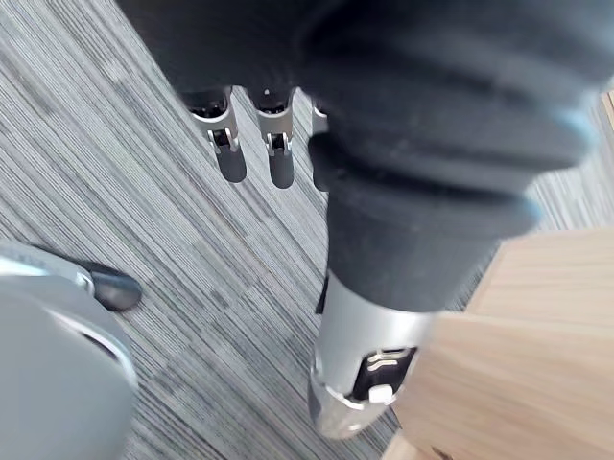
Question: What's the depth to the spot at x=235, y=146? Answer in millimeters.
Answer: 163 millimeters

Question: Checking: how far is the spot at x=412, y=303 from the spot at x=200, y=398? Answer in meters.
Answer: 0.624 meters

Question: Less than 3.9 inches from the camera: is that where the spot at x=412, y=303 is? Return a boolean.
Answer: True

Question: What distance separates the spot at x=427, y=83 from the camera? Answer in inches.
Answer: 1.8 inches

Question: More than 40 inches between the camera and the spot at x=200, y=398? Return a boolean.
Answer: False

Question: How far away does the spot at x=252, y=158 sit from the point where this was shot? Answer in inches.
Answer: 26.0 inches

